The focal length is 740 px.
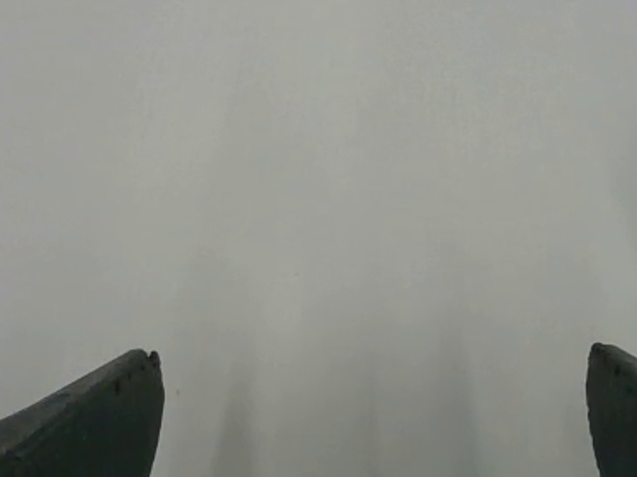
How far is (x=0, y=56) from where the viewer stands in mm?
280

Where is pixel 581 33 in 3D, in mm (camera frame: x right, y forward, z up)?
(101, 277, 79)

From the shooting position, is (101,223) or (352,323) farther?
(101,223)

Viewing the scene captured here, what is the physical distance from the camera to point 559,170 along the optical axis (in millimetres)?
244

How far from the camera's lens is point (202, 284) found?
227mm

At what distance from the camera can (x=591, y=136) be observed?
251 millimetres

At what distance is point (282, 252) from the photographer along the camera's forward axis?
232mm

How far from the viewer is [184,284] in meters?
0.228

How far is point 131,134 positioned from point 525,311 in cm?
14.4

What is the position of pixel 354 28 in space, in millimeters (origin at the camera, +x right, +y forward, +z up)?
(14, 282, 80)

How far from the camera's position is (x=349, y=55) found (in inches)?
10.83

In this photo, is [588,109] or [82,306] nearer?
[82,306]

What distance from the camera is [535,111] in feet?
0.844

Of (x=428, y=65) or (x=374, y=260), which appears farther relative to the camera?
(x=428, y=65)

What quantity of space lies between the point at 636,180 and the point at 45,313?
7.61 inches

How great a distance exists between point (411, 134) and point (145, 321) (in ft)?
0.355

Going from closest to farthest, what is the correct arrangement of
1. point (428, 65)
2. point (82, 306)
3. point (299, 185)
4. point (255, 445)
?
point (255, 445) → point (82, 306) → point (299, 185) → point (428, 65)

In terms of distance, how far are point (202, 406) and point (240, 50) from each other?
0.137 meters

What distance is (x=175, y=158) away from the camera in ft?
0.828

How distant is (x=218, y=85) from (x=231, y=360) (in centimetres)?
10.6

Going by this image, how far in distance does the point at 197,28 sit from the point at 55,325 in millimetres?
126

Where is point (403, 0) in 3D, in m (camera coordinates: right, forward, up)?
(0.034, 0.290, 0.093)

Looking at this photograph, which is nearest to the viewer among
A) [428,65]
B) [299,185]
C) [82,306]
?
[82,306]
